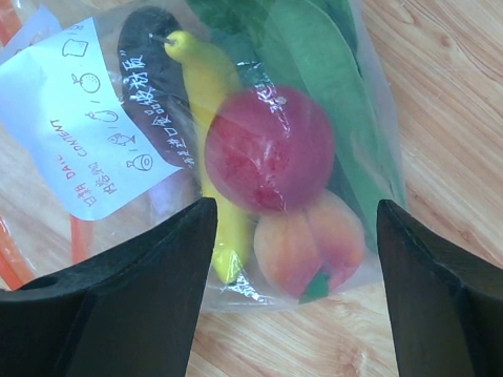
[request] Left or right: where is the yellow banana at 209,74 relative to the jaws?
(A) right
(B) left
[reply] B
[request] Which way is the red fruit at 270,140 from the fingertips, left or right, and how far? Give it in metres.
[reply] Left 0.016 m
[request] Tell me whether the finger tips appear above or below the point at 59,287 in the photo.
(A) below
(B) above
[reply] B
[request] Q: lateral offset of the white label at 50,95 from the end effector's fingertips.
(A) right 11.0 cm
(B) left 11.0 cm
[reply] B
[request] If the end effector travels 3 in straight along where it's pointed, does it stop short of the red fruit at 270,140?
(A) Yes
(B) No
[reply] B
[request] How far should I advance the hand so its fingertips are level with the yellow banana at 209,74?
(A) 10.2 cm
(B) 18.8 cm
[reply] A
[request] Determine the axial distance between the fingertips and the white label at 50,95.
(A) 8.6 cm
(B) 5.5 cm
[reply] B
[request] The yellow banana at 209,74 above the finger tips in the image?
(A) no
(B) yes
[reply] B
